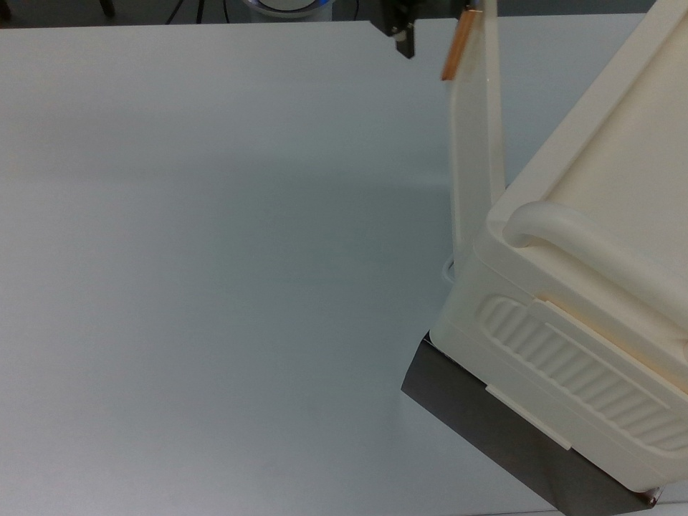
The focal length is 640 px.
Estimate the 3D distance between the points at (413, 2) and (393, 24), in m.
0.026
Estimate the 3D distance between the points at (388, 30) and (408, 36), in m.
0.035
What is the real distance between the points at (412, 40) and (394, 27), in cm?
3.6
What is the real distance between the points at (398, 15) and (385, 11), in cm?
3.5
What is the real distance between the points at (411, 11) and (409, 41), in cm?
3.6
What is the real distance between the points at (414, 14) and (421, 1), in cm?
1.6
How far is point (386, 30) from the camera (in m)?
0.575
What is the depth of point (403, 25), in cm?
58.4
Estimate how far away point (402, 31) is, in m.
0.593
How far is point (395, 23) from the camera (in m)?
0.571
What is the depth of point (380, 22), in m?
0.580
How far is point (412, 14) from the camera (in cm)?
57.7
